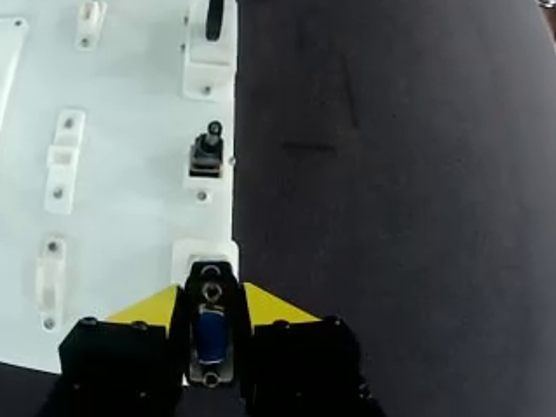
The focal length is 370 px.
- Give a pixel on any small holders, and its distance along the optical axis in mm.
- [65, 154], 172 millimetres
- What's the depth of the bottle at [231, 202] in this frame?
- This photo doesn't show any bottle.
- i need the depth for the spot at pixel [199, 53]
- 188 millimetres
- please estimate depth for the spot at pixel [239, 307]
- 116 millimetres
